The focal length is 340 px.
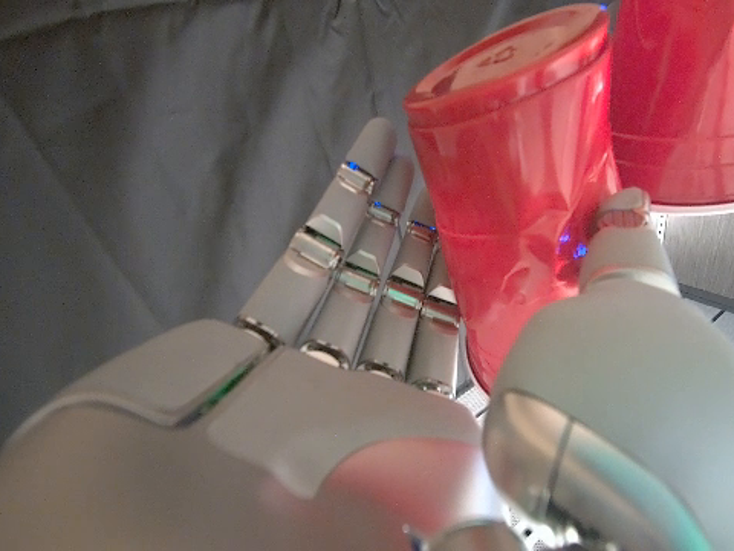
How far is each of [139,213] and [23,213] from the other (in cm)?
9.6

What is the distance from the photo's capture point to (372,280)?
115 millimetres

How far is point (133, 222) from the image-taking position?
46.2 cm

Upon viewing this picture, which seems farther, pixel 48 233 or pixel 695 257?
pixel 695 257

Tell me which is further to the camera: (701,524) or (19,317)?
(19,317)

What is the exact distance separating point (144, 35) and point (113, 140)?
10.9 centimetres

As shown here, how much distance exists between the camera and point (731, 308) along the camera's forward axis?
1.601 meters

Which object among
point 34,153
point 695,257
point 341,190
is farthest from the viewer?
point 695,257

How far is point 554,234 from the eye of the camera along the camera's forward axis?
0.267 feet

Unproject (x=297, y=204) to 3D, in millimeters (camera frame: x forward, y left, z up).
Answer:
(533, 99, 97)

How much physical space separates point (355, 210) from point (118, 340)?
0.502 metres

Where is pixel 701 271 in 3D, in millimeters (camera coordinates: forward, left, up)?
(1712, -1948, 24)

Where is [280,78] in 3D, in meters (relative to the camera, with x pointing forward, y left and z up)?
(0.478, 0.108, 0.238)

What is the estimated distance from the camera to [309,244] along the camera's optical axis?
0.105 meters

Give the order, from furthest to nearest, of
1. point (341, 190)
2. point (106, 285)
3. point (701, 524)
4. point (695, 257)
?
point (695, 257) > point (106, 285) > point (341, 190) > point (701, 524)

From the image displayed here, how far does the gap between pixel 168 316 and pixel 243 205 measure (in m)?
0.172

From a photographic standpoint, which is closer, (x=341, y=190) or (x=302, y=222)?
(x=341, y=190)

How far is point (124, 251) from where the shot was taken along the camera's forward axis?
0.468 m

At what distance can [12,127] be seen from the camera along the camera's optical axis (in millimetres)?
400

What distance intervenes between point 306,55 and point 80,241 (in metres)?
0.343

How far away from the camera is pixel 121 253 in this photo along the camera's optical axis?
0.467 metres

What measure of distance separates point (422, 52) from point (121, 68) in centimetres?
38.9

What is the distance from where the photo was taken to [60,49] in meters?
0.396
